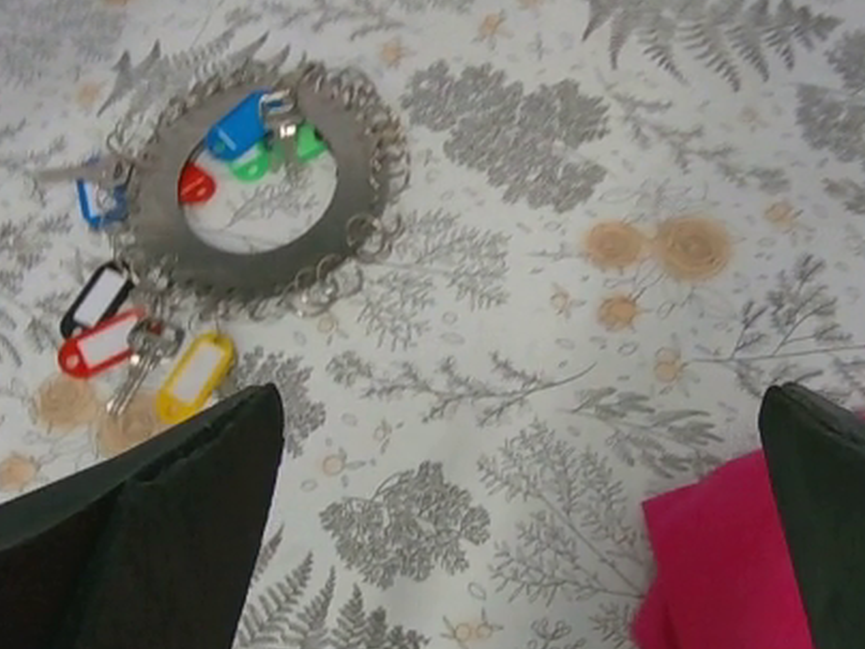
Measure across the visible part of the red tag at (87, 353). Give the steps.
True span ≈ 3.6 cm
Edges: (61, 367), (130, 333)
Span in the image = √((130 - 61)² + (367 - 333)²) = 77 px
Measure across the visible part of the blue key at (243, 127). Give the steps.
True span ≈ 3.4 cm
Edges: (214, 154), (260, 112)
Span in the image = √((260 - 214)² + (154 - 112)²) = 62 px
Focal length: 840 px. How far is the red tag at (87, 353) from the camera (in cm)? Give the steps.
Distance = focal length · true span / span in the image = 840 · 3.6 / 77 = 39.3 cm
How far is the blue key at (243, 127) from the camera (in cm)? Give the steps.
Distance = focal length · true span / span in the image = 840 · 3.4 / 62 = 46.1 cm
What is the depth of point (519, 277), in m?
0.432
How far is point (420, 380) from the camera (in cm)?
40.7
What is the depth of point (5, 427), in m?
0.398
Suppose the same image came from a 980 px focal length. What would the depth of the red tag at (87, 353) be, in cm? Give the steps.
Distance = focal length · true span / span in the image = 980 · 3.6 / 77 = 45.8 cm
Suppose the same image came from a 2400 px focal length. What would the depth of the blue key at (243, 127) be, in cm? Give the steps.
Distance = focal length · true span / span in the image = 2400 · 3.4 / 62 = 131.6 cm
